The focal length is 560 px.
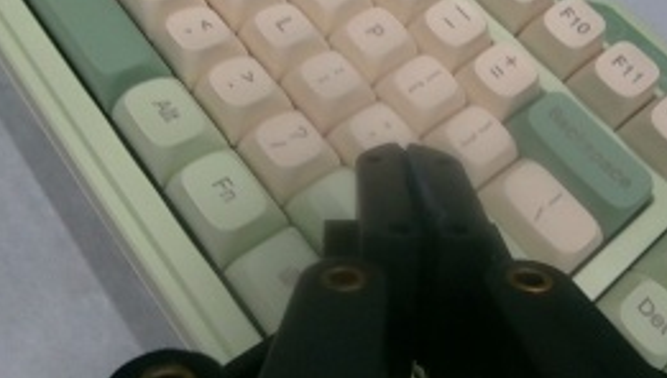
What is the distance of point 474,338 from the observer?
0.076m

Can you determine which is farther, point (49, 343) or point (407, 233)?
point (49, 343)

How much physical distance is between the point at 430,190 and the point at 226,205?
48mm

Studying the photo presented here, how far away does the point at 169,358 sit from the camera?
0.202 ft

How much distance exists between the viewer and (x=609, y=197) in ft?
0.412

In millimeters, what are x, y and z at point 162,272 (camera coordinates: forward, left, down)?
(117, 35, 17)

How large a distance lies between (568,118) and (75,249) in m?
0.124

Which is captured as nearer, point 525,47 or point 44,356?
point 44,356

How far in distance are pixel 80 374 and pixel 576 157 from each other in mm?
123

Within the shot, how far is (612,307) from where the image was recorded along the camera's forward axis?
0.389ft

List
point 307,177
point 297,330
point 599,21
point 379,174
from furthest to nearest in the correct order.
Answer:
point 599,21 > point 307,177 > point 379,174 > point 297,330

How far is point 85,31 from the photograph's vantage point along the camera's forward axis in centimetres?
13.2

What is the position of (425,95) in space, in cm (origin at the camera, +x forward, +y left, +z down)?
(13.5, -2.3, -2.3)

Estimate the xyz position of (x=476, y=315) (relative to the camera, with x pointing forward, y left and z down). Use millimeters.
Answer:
(74, -19, 17)

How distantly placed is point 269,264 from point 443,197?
42 millimetres

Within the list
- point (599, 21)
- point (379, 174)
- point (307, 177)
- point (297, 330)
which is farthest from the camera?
point (599, 21)

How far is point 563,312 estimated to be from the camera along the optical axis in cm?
6.4

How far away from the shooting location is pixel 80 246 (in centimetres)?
13.7

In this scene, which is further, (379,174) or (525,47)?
(525,47)

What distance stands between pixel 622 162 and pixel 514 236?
0.034 meters

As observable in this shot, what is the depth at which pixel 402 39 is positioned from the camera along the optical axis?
142 millimetres

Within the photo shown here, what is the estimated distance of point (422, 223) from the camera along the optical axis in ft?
0.265
